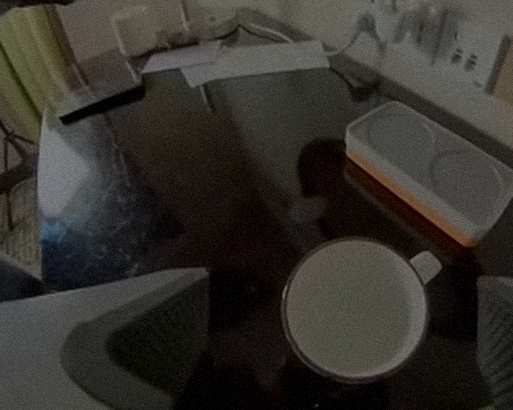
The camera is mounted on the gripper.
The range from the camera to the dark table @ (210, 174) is 34.3 cm.
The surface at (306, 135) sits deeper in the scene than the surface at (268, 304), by 11.0 cm.
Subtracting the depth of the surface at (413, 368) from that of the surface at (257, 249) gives 8.7 cm.
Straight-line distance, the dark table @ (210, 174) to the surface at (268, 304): 16.5 cm.
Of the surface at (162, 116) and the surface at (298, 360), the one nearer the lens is the surface at (298, 360).
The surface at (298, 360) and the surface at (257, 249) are 10.3 cm apart.
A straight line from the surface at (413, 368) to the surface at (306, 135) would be 28.1 cm long.
